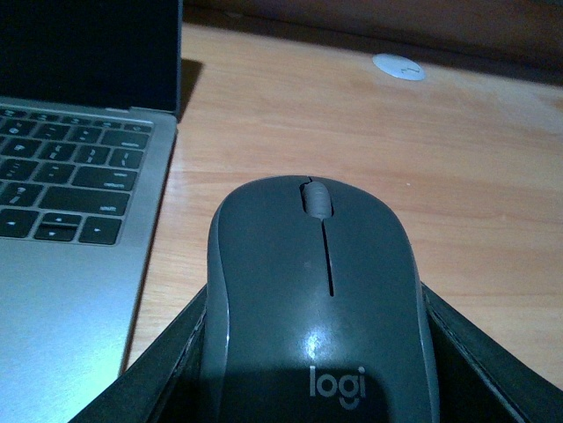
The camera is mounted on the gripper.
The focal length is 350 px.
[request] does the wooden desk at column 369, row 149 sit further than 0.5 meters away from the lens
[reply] No.
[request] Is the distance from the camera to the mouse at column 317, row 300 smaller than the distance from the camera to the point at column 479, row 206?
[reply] Yes.
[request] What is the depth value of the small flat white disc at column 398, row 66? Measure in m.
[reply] Its depth is about 0.444 meters.
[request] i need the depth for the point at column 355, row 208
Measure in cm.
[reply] The camera is 9.8 centimeters from the point at column 355, row 208.
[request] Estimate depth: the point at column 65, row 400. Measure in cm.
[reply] I'd say 11.9 centimeters.
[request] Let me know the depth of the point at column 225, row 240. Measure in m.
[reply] Somewhere near 0.088 meters.
